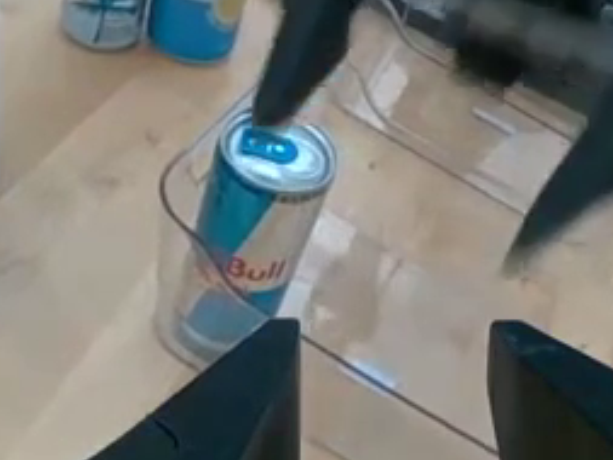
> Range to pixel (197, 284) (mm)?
around 382 mm
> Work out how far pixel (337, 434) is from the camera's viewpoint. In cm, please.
around 41.6 cm
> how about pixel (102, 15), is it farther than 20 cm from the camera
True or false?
true
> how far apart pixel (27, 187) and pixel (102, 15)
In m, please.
around 0.142 m
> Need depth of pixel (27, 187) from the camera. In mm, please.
around 465 mm
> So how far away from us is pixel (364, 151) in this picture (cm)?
around 57.4 cm
